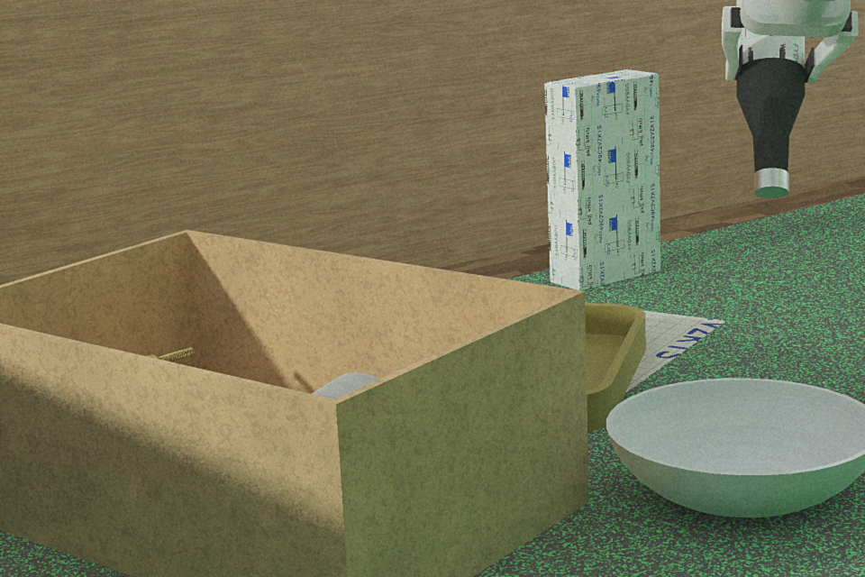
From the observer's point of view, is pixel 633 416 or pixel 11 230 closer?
pixel 633 416

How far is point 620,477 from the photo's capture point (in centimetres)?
91.4

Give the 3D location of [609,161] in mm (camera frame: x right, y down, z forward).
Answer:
(140, -100, 1272)

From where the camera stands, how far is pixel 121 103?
3.867 meters

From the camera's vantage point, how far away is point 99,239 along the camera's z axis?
390.8 cm

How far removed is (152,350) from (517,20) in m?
3.551

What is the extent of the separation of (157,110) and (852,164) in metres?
2.480

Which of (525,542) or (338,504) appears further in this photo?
(525,542)

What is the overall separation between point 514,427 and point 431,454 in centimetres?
6.8

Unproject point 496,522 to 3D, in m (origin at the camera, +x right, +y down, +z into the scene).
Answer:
(0.032, 0.118, 0.811)

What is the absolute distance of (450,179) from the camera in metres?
4.437

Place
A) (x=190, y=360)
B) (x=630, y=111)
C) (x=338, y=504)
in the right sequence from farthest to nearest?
(x=630, y=111) → (x=190, y=360) → (x=338, y=504)

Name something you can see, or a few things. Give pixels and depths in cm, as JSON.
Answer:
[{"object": "box", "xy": [603, 178], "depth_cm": 127.2}, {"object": "bottle", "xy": [770, 104], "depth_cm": 141.4}]

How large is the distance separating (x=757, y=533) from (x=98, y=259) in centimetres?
41.8

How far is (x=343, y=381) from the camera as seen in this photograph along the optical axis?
2.868 feet

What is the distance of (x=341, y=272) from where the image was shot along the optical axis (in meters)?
0.947

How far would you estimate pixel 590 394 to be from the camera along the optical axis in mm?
977

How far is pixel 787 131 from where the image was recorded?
55.85 inches
